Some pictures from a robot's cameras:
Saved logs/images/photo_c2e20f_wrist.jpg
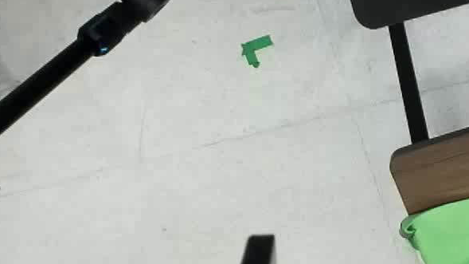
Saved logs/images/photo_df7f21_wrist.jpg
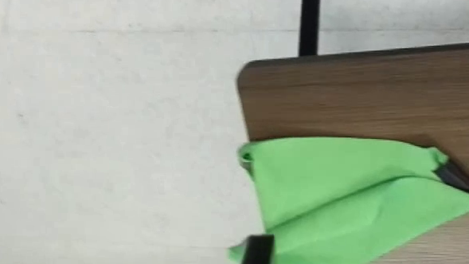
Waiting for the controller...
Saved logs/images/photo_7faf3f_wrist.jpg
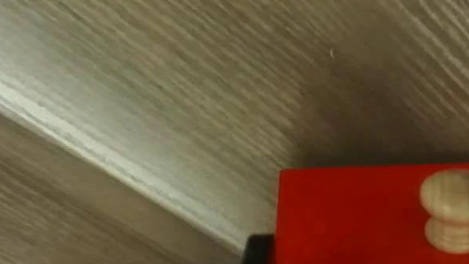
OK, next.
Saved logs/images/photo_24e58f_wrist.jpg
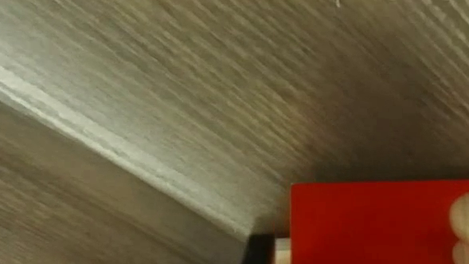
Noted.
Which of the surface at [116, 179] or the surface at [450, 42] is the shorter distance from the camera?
The surface at [450, 42]
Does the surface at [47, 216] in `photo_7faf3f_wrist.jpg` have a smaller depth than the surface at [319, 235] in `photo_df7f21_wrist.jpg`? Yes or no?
Yes
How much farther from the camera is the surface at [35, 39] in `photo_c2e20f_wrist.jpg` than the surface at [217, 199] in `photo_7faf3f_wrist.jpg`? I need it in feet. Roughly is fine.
4 feet
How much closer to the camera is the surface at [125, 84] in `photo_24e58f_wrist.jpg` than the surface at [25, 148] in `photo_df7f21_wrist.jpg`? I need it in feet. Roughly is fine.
6 feet
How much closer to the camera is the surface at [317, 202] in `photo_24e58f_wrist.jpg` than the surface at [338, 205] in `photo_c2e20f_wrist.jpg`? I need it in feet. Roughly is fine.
5 feet
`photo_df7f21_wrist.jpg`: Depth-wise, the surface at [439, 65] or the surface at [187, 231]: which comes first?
The surface at [439, 65]
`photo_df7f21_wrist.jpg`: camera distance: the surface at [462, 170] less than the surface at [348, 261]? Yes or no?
Yes
